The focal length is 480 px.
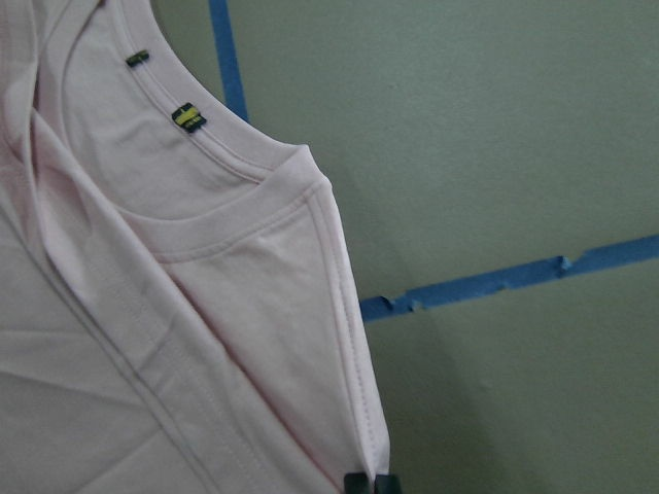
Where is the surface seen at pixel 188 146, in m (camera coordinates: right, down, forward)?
(-0.069, -0.048, 0.231)

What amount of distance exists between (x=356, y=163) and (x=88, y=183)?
0.13 meters

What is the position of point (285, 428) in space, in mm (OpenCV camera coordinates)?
(-18, 73, 190)

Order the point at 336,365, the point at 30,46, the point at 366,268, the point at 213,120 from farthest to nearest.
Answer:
the point at 30,46 > the point at 213,120 > the point at 366,268 > the point at 336,365

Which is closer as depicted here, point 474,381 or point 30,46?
point 474,381

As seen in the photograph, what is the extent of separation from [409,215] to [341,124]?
5.8cm

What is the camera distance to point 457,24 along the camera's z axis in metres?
0.25

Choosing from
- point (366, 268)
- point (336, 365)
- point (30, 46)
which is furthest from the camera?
point (30, 46)

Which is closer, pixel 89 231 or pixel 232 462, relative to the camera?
pixel 232 462

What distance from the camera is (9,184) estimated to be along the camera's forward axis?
23.3 cm

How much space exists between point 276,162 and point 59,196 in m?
0.11

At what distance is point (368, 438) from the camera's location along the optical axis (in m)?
0.17

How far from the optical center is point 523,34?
0.24 m

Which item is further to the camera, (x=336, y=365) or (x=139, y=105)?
(x=139, y=105)

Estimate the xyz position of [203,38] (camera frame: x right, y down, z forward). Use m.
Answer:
(-0.069, -0.112, 0.256)

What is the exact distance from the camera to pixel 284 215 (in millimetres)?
211

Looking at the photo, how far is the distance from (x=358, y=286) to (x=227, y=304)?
2.28 inches

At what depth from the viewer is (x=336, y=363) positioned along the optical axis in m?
0.19

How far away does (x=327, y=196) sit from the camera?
208 millimetres

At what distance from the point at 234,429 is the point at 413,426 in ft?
0.24

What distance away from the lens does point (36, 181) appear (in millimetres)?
233

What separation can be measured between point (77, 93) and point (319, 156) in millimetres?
132

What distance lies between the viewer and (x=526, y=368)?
0.20m
